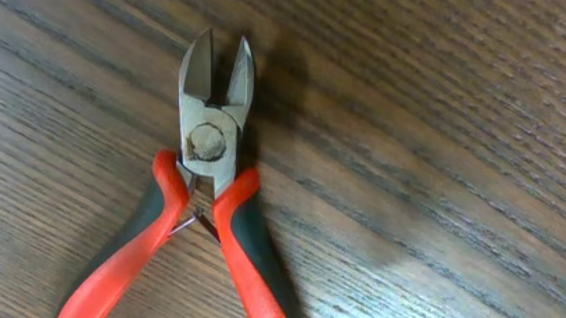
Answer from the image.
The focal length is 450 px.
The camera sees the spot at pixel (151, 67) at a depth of 10.3 centimeters.
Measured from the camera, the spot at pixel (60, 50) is 10.3 centimeters away.
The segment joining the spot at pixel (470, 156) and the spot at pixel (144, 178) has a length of 7.7 centimeters.
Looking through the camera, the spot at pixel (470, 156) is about 10.4 centimeters away.
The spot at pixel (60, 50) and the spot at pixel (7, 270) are 6.1 centimeters apart.
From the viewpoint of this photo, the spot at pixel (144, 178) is 10.9 centimeters away.
